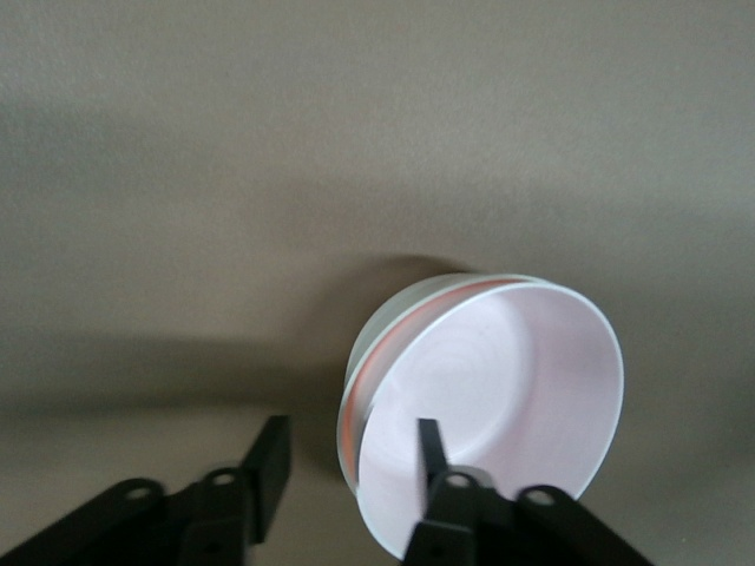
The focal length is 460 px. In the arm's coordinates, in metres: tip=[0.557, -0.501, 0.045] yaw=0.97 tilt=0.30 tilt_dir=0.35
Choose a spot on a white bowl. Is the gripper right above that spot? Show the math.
White bowl: at (352, 382)
Spot straight below the gripper: (352, 460)
Error right in the image ≈ 0.002 m
Error up in the image ≈ 0.028 m
Image right, in the arm's axes = (cos(yaw), sin(yaw)) = (cos(0.97), sin(0.97)) = (0.565, 0.825)
Image up, in the arm's axes = (-sin(yaw), cos(yaw)) = (-0.825, 0.565)
Move = error right × image right + error up × image up = 0.002 × (0.565, 0.825) + 0.028 × (-0.825, 0.565) = (-0.022, 0.017) m
Target = tip + move = (0.557, -0.501) + (-0.022, 0.017) = (0.535, -0.484) m
Distance to move = √((-0.022)² + 0.017²) = 0.028 m
Lined up (within 0.02 m)? 0.028 ≥ 0.02, so no
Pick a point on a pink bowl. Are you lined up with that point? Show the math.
Pink bowl: at (507, 377)
Spot straight below the gripper: (352, 460)
Error right in the image ≈ 0.079 m
Error up in the image ≈ 0.007 m
Image right, in the arm's axes = (cos(yaw), sin(yaw)) = (cos(0.97), sin(0.97)) = (0.565, 0.825)
Image up, in the arm's axes = (-sin(yaw), cos(yaw)) = (-0.825, 0.565)
Move = error right × image right + error up × image up = 0.079 × (0.565, 0.825) + 0.007 × (-0.825, 0.565) = (0.039, 0.069) m
Target = tip + move = (0.557, -0.501) + (0.039, 0.069) = (0.596, -0.432) m
Distance to move = √(0.039² + 0.069²) = 0.079 m
Lined up (within 0.02 m)? 0.079 ≥ 0.02, so no
